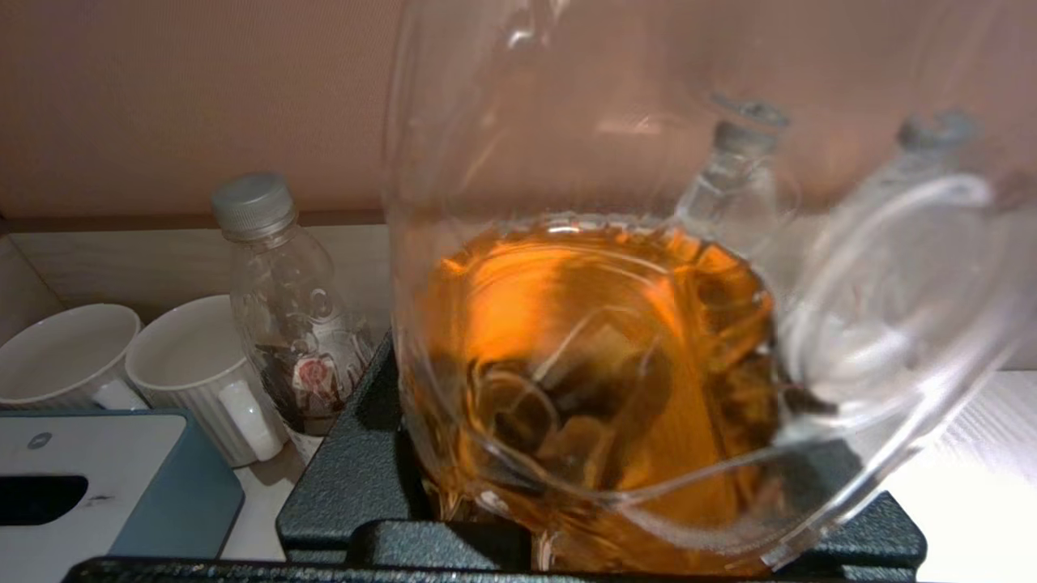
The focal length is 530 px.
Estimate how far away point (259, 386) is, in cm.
34.4
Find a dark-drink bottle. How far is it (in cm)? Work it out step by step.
Position in the image: (283, 300)
Endpoints: (237, 329), (335, 277)
Size in the image = √((335 - 237)² + (329 - 277)²) = 111 px
Physical size ≈ 5.5 cm
Distance = focal length × physical size / size in the image = 530 × 5.5 / 111 = 26.3 cm
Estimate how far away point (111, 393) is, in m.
0.341
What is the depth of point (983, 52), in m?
0.300
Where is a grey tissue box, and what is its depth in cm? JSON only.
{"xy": [88, 477], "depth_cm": 28.4}
